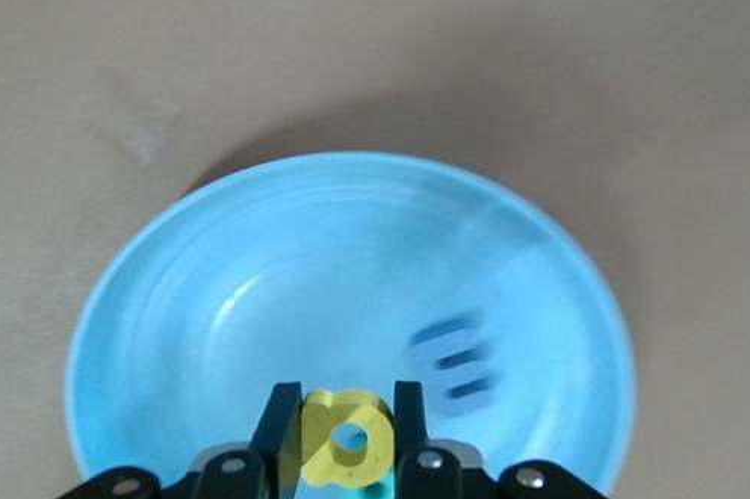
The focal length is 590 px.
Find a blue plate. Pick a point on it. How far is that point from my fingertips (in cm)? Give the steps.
Where the fingertips would meet: pixel (347, 415), depth ≈ 16.4 cm
Blue plate: pixel (334, 271), depth ≈ 20.9 cm
Ahead = object depth - fingertip depth = 20.9 - 16.4 = 4.5 cm
Right of the fingertips ≈ -0.7 cm
Down from the fingertips ≈ -3.5 cm
Straight-line distance = √(ahead² + right² + down²) = √(4.5² + (-0.7)² + (-3.5)²) = 5.7 cm
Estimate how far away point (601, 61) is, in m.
0.194
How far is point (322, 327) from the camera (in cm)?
21.6
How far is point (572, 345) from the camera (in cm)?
21.4
